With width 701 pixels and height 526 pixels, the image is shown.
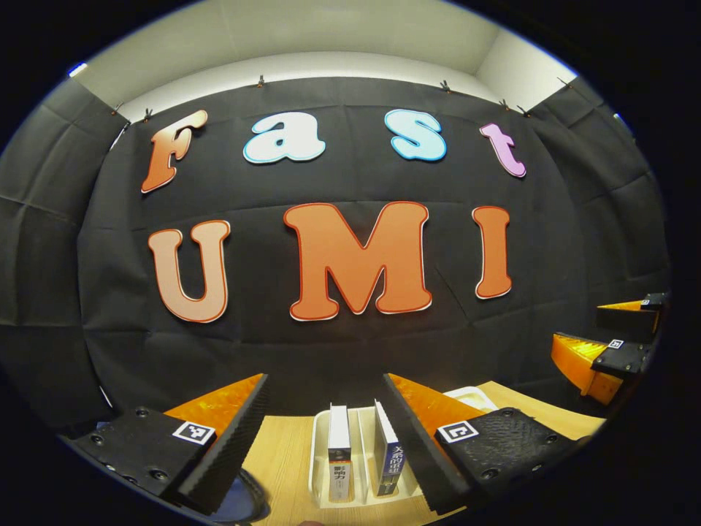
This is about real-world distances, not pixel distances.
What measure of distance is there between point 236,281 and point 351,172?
0.445 metres

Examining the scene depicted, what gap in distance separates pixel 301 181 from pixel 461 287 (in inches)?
20.57

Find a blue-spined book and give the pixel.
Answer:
(387, 456)

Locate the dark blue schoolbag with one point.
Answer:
[246, 505]

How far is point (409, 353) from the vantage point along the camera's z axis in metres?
0.604

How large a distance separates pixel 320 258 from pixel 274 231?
0.143 meters

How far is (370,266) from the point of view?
576 mm

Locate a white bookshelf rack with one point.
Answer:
[318, 467]

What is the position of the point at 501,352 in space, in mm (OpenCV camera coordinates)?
(504, 317, 593)

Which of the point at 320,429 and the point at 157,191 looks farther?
the point at 157,191

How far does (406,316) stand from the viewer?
595 millimetres

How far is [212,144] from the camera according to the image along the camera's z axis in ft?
1.791

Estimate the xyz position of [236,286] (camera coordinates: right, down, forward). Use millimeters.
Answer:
(-294, 70, 553)

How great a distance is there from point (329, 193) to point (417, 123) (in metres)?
0.399

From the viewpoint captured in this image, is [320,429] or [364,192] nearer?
[320,429]

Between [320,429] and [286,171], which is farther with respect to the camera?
[286,171]

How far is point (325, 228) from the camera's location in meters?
0.565

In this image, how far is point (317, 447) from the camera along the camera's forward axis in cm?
32.6

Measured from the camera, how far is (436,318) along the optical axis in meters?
0.582

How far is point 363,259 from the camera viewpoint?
574mm
